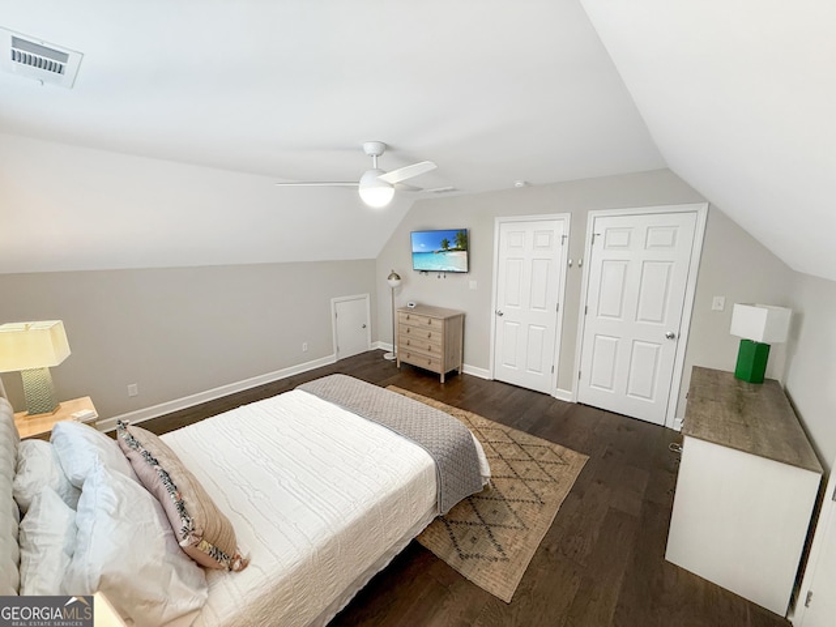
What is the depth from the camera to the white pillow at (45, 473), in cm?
129.5
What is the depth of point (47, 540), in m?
1.02
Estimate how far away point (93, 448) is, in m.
1.41
